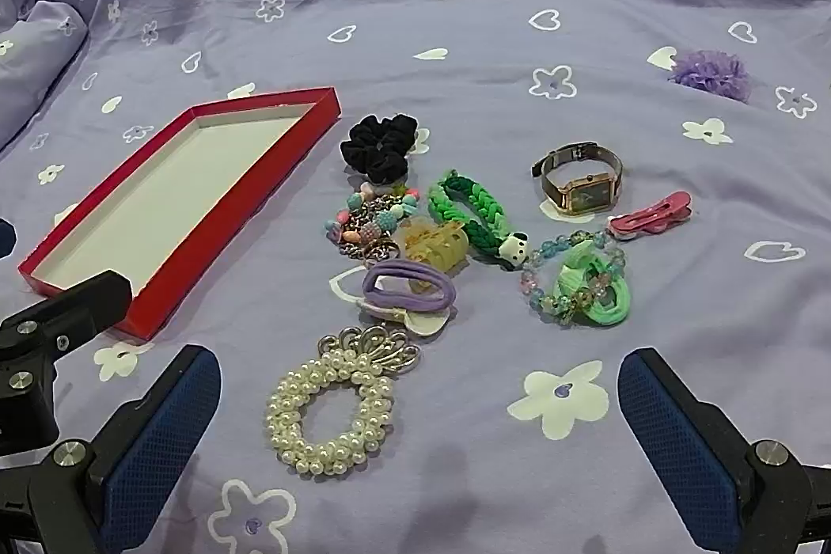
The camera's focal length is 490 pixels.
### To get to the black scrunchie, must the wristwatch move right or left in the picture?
Left

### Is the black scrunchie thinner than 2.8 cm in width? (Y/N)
N

